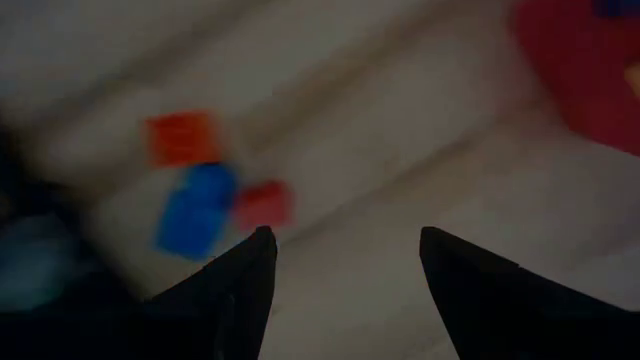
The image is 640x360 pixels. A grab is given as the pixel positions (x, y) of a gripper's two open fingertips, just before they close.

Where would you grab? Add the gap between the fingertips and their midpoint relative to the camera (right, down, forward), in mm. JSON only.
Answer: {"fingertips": [[145, 192], [262, 171]], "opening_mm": 80, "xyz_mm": [-79, -1, 215]}

